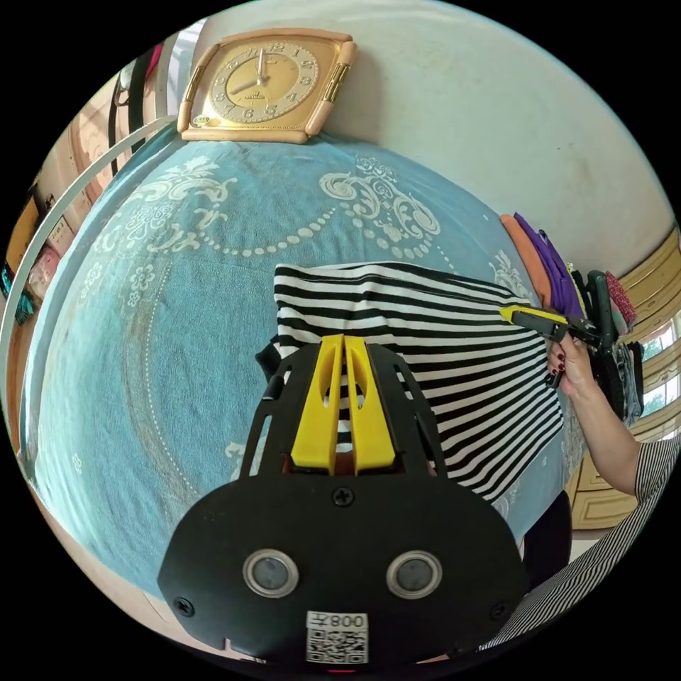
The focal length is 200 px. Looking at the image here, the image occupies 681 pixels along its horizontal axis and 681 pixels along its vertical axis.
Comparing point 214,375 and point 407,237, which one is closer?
point 214,375

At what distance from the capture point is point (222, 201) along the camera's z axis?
0.870 feet

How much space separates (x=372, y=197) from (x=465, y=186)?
638 mm

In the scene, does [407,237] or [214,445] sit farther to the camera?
[407,237]

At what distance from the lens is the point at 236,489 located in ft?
0.152

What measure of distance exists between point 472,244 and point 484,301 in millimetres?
224

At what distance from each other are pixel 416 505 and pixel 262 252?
31.7 cm

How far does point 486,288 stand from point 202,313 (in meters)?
0.547

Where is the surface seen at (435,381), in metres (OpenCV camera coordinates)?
(0.132, 0.050, 0.264)

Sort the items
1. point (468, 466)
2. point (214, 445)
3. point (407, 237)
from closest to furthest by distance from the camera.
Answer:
1. point (214, 445)
2. point (468, 466)
3. point (407, 237)

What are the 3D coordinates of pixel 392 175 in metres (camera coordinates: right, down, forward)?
(0.147, -0.505, 0.445)

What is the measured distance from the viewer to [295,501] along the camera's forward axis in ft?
0.149

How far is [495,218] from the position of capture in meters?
0.621

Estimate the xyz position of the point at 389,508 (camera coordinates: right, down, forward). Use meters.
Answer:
(0.013, 0.045, 0.044)

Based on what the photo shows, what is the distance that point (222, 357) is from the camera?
0.674 feet

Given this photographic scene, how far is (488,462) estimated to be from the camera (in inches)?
9.73

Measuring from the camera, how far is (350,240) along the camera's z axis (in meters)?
0.316

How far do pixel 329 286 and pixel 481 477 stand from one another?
38.3cm

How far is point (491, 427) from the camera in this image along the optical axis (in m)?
0.271

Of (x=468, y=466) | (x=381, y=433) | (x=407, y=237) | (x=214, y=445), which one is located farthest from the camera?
(x=407, y=237)

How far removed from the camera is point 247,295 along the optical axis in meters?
0.237

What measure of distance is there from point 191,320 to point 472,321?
458 millimetres

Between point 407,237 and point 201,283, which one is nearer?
point 201,283
